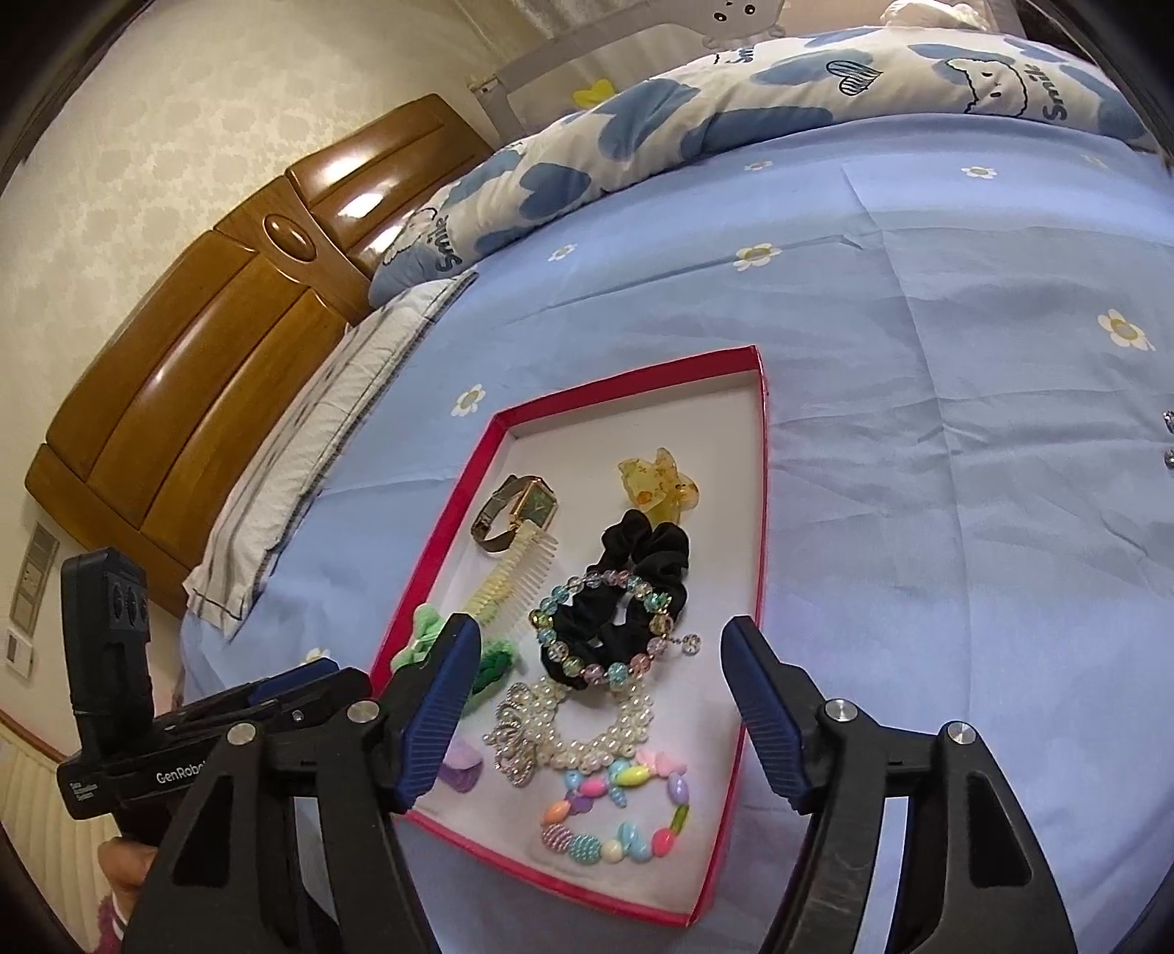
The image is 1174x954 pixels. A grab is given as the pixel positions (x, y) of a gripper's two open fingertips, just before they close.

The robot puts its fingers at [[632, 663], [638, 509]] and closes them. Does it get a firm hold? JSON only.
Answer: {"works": false, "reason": "too_narrow"}

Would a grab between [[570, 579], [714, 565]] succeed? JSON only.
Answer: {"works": true}

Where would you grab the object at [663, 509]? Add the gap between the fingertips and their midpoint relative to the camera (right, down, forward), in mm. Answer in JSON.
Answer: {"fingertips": [[561, 583], [723, 571]], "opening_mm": 87, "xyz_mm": [19, 36, 215]}

